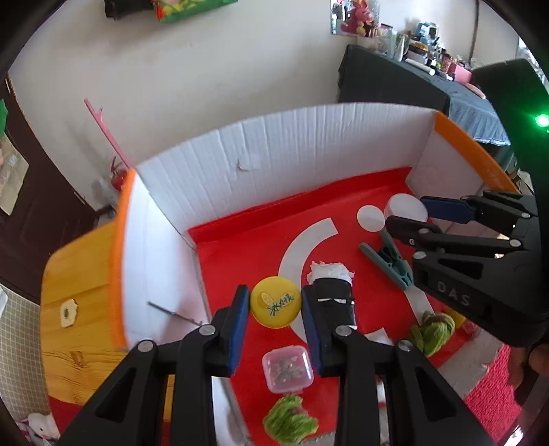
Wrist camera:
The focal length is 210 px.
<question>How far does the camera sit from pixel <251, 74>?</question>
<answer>~0.807 m</answer>
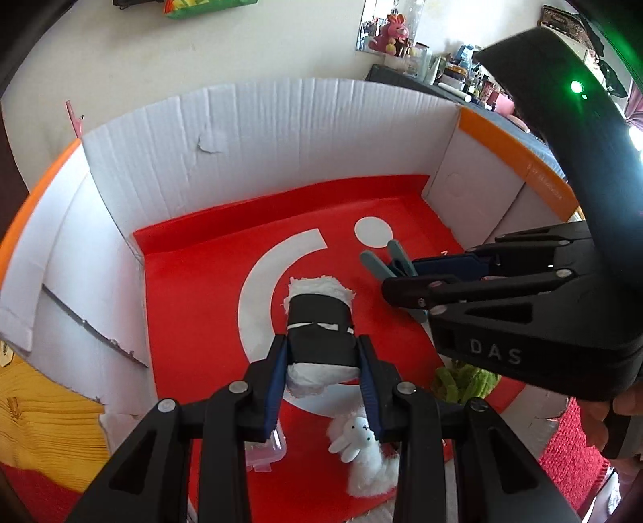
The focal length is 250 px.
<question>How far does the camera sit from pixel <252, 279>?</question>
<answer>~0.157 m</answer>
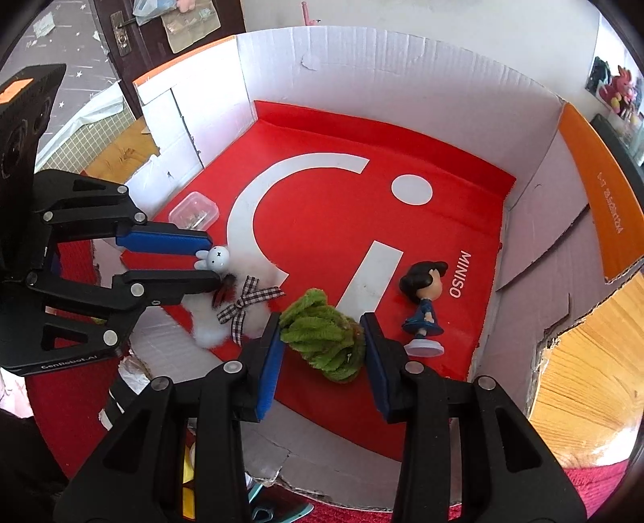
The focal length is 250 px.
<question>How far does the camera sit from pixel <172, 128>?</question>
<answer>~0.162 m</answer>
